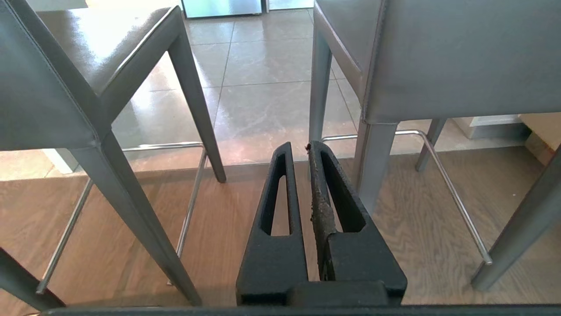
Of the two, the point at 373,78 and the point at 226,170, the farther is the point at 226,170.
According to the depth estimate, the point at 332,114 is 1218 mm from the camera.
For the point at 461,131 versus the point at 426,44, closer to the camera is the point at 426,44.
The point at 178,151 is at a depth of 1090 mm.
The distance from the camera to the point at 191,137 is 1153 mm.
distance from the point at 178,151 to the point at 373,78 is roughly 938 mm
